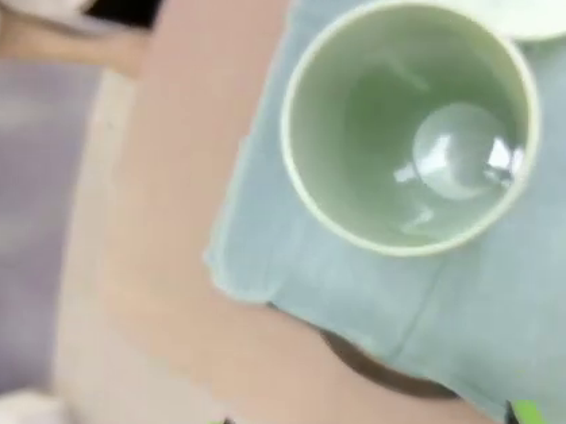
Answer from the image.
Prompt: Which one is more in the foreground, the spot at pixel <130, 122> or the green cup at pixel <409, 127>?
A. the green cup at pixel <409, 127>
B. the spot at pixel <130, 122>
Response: A.

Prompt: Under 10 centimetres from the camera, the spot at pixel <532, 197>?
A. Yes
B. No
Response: B.

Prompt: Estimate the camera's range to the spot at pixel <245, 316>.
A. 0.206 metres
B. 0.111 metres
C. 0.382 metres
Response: C.

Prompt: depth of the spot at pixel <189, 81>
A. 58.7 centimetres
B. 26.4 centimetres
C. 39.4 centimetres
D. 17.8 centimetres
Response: C.

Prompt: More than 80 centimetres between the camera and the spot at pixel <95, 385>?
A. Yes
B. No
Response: A.

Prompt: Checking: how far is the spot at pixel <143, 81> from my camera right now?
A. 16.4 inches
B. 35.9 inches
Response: A.

